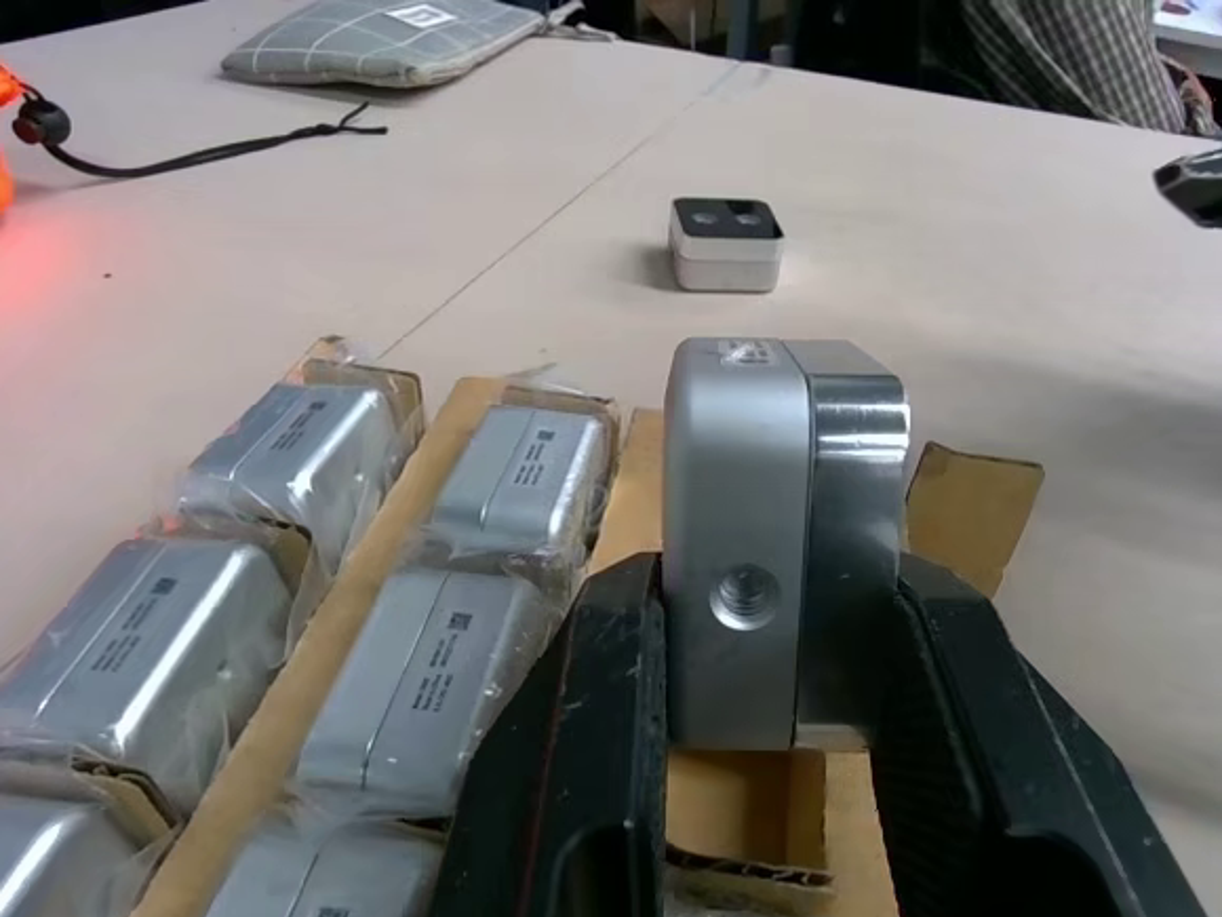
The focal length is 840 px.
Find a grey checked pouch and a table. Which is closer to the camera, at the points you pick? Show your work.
Grey checked pouch: at (382, 34), depth ≈ 47.6 cm
Table: at (1096, 380), depth ≈ 29.3 cm
Compare the depths: 29.3 < 47.6
Closer: table
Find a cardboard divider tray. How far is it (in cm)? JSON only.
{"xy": [959, 496], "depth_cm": 17.6}
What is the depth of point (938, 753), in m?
0.07
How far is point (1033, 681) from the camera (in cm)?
6.8
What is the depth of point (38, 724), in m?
0.11
